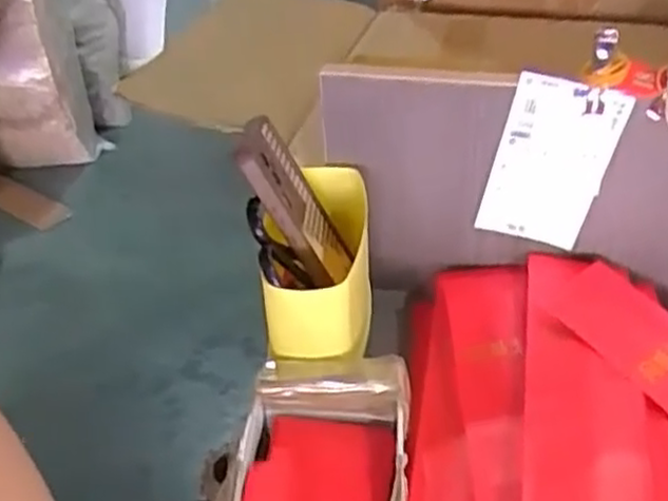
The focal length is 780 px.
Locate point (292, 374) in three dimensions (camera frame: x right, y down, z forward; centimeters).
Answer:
(-2.7, 8.3, 51.5)

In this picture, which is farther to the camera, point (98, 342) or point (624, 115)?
point (98, 342)

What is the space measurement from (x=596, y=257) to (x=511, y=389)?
0.137m

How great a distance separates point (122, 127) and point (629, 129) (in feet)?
6.340

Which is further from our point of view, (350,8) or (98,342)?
(98,342)

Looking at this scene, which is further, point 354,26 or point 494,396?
point 354,26

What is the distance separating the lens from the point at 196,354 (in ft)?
5.388

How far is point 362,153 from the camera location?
60.5 cm

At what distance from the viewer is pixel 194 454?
1327 millimetres

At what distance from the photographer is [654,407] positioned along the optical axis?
0.499m

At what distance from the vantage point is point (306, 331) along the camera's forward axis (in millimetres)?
522

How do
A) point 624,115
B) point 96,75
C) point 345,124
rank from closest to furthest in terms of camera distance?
point 624,115, point 345,124, point 96,75

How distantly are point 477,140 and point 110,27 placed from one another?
2.064 meters

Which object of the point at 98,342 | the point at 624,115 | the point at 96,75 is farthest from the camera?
the point at 96,75

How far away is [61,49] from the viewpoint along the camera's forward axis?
218.1 cm

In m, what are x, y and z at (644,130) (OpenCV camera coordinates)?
(0.207, -0.080, 0.524)

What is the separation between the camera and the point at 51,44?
2100 millimetres

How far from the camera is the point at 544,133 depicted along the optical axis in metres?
0.546

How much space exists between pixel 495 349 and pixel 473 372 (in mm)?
25

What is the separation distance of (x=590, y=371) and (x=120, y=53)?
7.012 ft

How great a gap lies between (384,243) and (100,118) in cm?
186.5

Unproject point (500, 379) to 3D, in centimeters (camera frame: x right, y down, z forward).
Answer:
(11.3, 8.8, 53.0)

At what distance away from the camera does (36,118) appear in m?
2.132
